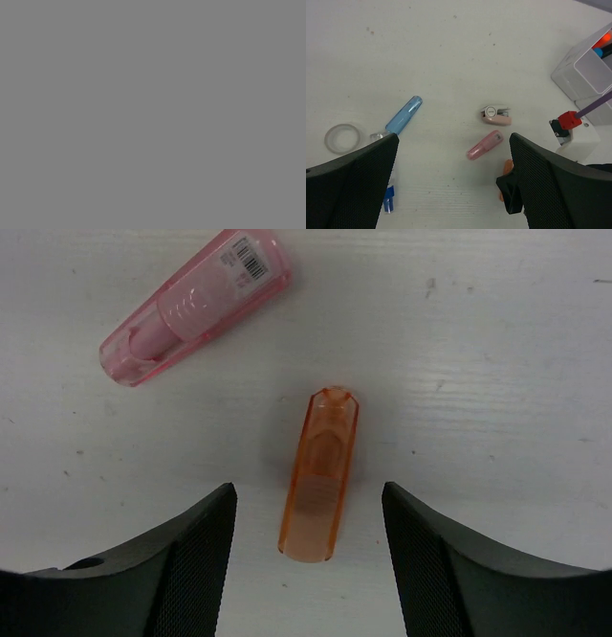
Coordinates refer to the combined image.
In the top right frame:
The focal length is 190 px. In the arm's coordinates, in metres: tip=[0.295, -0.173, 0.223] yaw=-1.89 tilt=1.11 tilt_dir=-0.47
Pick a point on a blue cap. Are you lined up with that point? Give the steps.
Blue cap: at (404, 114)
Where the gripper would land if it went straight down: (422, 155)
Offset right in the image ≈ -0.037 m
Offset up in the image ≈ 0.071 m
Image right, in the arm's axes = (cos(yaw), sin(yaw)) = (cos(-1.89), sin(-1.89)) = (-0.314, -0.949)
Image up, in the arm's axes = (-sin(yaw), cos(yaw)) = (0.949, -0.314)
Move = offset right × image right + offset up × image up = -0.037 × (-0.314, -0.949) + 0.071 × (0.949, -0.314) = (0.079, 0.013) m
Target = tip + move = (0.295, -0.173) + (0.079, 0.013) = (0.374, -0.160) m
Distance to move = √(0.079² + 0.013²) = 0.080 m
Lined up (within 0.02 m)? 0.080 ≥ 0.02, so no
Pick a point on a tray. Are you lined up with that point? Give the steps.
Tray: at (585, 71)
Where the gripper would land if it went straight down: (422, 155)
Offset right in the image ≈ 0.366 m
Offset up in the image ≈ 0.196 m
Image right, in the arm's axes = (cos(yaw), sin(yaw)) = (cos(-1.89), sin(-1.89)) = (-0.314, -0.949)
Image up, in the arm's axes = (-sin(yaw), cos(yaw)) = (0.949, -0.314)
Move = offset right × image right + offset up × image up = 0.366 × (-0.314, -0.949) + 0.196 × (0.949, -0.314) = (0.071, -0.409) m
Target = tip + move = (0.295, -0.173) + (0.071, -0.409) = (0.366, -0.582) m
Distance to move = √(0.071² + (-0.409)²) = 0.415 m
Lined up (within 0.02 m)? 0.415 ≥ 0.02, so no
